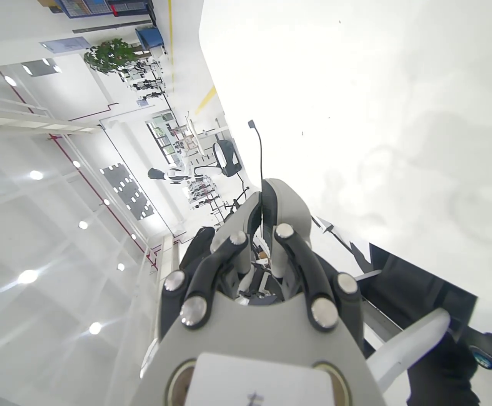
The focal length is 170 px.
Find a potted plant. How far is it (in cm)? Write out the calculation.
Pixel: (113, 54)
Edge pixels: (88, 64), (132, 46)
Apparent span = sqrt((132 - 88)^2 + (64 - 46)^2) = 48 px
Real span ≈ 104.8 cm
Depth = focal length * real span / apparent span = 170 * 104.8 / 48 = 371.2 cm
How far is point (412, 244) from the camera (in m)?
0.244
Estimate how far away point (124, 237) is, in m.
5.580
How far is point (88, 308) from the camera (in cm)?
378.7
